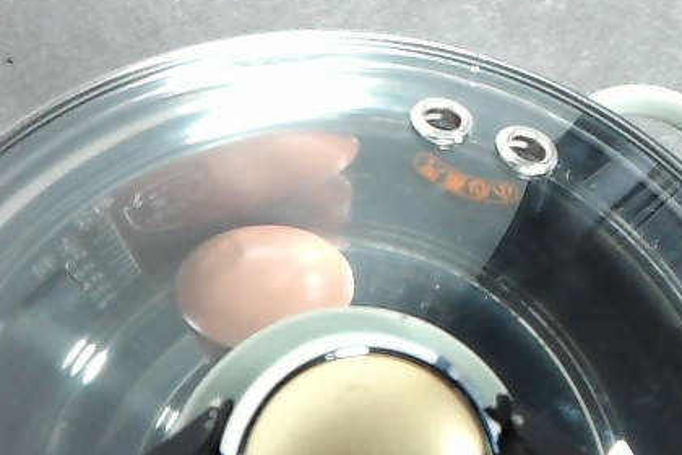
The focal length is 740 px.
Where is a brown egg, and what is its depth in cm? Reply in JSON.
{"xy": [267, 280], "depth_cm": 20.6}
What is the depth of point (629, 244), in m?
0.202
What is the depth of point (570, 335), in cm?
22.1
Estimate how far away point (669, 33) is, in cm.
39.5
